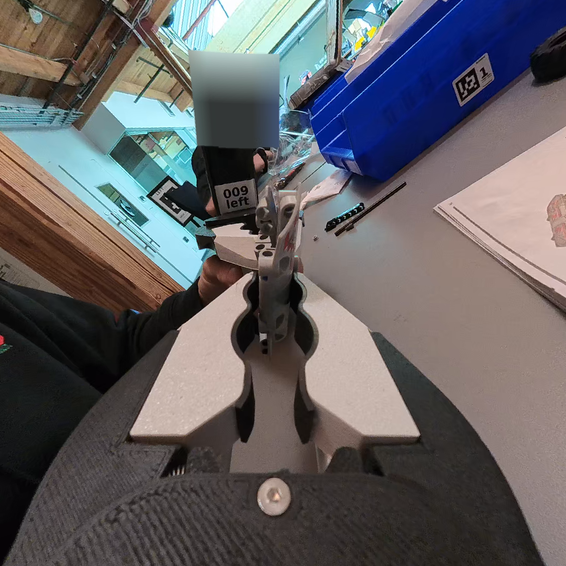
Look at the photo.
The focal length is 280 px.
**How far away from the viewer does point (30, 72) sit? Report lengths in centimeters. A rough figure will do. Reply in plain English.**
From the lens, point (30, 72) is about 337 cm away.

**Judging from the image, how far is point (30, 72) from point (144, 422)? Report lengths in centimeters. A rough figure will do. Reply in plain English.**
The vector from point (30, 72) to point (144, 422) has a length of 506 cm.

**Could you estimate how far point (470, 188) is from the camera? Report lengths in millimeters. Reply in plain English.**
Seen from the camera, point (470, 188) lies at a depth of 246 mm.

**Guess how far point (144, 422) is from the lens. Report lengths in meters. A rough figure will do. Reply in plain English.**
Seen from the camera, point (144, 422) lies at a depth of 0.06 m.

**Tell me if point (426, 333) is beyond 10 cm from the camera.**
yes

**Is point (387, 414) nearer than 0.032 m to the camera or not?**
no

